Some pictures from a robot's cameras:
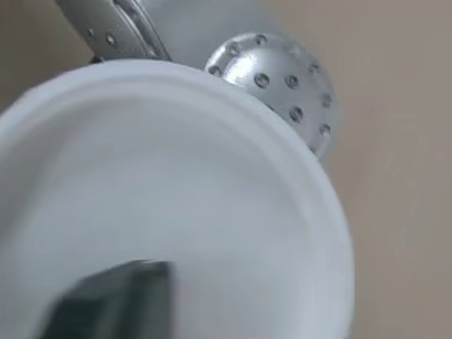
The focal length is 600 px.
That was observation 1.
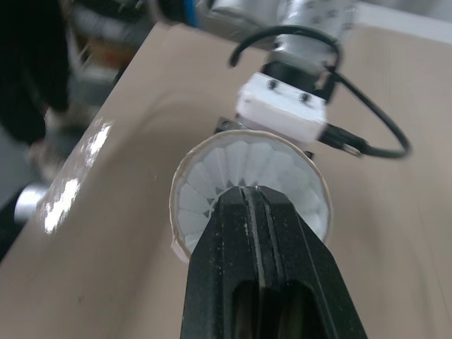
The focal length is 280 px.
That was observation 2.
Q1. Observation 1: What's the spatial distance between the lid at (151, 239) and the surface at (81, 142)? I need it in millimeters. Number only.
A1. 20

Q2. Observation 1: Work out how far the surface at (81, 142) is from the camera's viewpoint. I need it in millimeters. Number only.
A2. 96

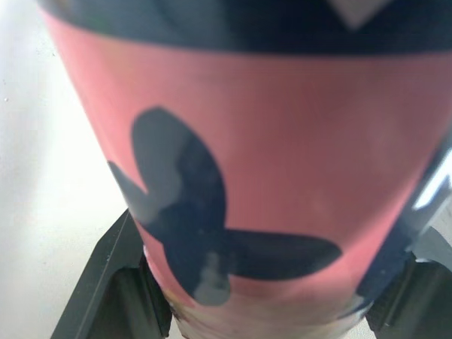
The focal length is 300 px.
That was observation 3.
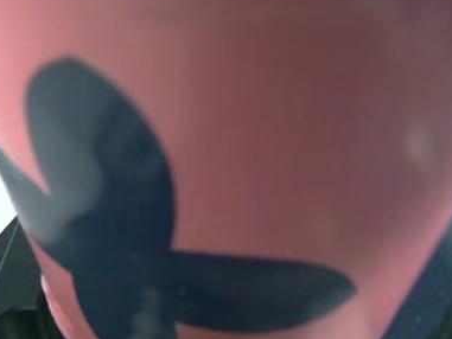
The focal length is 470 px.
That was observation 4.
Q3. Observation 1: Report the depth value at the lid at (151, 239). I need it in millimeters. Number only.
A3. 102

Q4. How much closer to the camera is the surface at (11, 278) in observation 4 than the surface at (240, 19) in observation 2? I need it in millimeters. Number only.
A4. 159

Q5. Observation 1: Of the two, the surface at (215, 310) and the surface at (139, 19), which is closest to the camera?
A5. surface at (215, 310)

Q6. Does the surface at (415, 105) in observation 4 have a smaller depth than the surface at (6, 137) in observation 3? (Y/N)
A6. Y

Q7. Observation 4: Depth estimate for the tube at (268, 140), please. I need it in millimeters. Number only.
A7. 45

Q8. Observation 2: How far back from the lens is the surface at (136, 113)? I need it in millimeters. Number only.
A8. 342

